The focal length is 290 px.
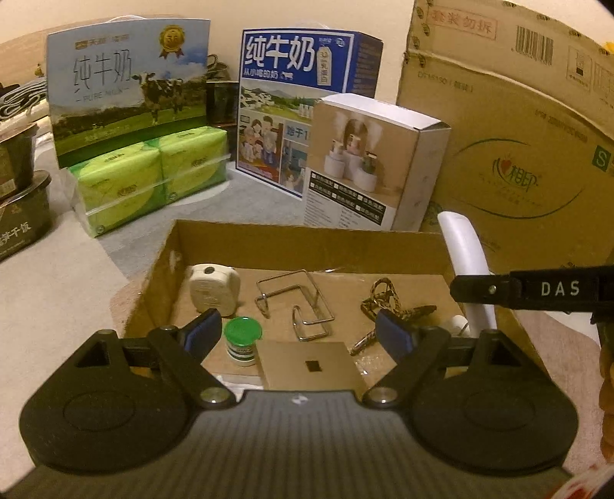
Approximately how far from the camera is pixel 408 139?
0.246m

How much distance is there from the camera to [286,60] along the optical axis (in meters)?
0.371

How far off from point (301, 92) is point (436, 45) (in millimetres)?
211

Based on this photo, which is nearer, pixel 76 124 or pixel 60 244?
pixel 76 124

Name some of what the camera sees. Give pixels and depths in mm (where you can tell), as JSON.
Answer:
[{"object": "wire rack", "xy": [296, 295]}, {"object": "shallow cardboard box", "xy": [307, 238], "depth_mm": 298}, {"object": "large brown carton", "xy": [518, 153], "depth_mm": 276}, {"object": "patterned strap", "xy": [383, 299], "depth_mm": 280}, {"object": "remote", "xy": [464, 246], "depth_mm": 183}, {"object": "green-capped bottle", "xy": [243, 337], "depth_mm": 211}]

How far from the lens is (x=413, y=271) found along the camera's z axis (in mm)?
338

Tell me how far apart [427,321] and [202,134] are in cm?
42.3

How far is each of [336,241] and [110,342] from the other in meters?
0.251

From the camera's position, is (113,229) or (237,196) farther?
(237,196)

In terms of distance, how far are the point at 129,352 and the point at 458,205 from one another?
1.362 ft

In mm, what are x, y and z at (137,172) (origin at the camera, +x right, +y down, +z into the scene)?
(-222, -98, 341)

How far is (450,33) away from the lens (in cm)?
26.3

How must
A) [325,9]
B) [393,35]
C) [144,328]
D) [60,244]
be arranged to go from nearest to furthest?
[144,328]
[60,244]
[393,35]
[325,9]

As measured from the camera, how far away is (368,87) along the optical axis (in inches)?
14.60

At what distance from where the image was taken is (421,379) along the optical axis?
0.216 ft

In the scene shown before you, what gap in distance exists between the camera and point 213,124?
0.513 metres

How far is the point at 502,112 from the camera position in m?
0.267

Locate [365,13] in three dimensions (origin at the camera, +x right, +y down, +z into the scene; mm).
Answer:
(237, -827, 765)
